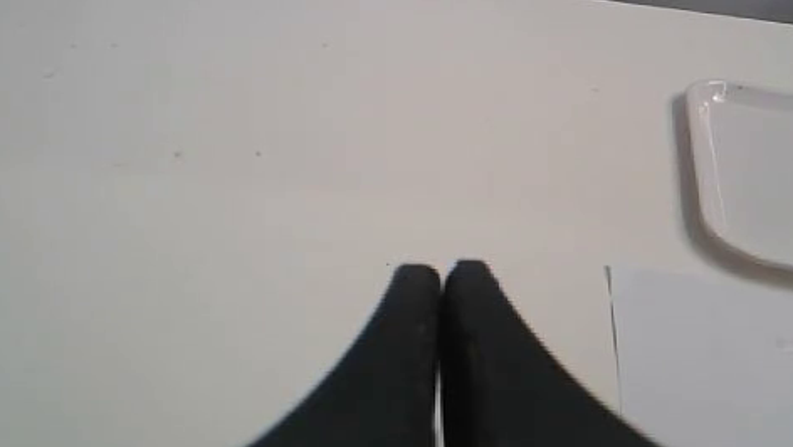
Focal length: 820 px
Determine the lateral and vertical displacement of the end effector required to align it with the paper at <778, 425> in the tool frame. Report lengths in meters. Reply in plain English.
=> To line the gripper up with the paper at <778, 425> in its own frame, it should move 0.142 m right and 0.166 m down.
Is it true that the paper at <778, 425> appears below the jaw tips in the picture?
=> Yes.
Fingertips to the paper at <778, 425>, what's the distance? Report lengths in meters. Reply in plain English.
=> The distance separating the paper at <778, 425> from the fingertips is 0.286 m.
